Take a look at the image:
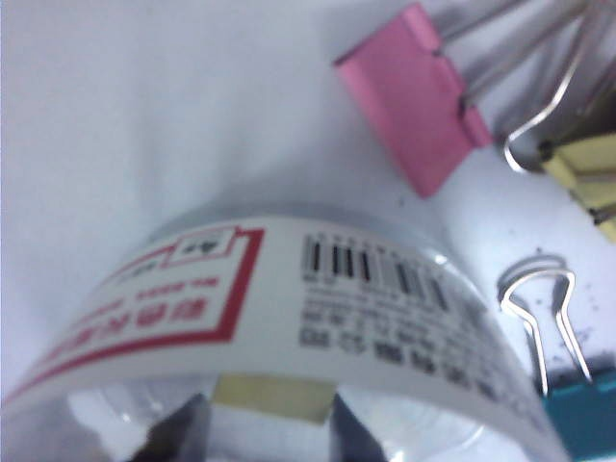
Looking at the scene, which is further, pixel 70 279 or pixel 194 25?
pixel 70 279

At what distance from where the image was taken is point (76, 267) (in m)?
0.10

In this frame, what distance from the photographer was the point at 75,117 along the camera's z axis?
0.08 meters

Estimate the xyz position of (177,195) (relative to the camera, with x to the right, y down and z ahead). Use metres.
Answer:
(-0.027, -0.007, 0.088)

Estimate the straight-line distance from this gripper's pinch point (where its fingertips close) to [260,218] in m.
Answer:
0.04

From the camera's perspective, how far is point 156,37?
75 mm

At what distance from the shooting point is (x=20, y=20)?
0.07 metres

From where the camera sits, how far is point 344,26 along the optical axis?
0.07m

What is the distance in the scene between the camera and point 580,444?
0.10m

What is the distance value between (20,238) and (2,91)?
3.2cm

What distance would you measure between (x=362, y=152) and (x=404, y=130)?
0.01 metres

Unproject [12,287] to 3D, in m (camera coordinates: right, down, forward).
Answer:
(-0.070, 0.013, 0.102)

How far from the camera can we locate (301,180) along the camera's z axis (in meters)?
0.09

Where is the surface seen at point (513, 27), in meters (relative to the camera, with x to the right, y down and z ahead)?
(0.032, -0.033, 0.071)

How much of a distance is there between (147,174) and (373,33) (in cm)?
5.0

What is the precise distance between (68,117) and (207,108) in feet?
0.09

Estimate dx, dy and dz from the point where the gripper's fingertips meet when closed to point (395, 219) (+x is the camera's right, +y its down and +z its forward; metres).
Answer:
(0.025, -0.039, -0.007)

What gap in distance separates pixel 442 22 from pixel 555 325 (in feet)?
0.23

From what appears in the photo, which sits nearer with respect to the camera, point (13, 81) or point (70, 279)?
point (13, 81)

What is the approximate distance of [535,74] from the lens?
0.07 metres

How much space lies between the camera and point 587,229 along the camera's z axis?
0.288ft

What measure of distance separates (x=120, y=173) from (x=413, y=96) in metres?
0.06

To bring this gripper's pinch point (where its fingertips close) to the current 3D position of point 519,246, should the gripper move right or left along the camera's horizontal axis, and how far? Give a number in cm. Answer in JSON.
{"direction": "right", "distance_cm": 5.1}
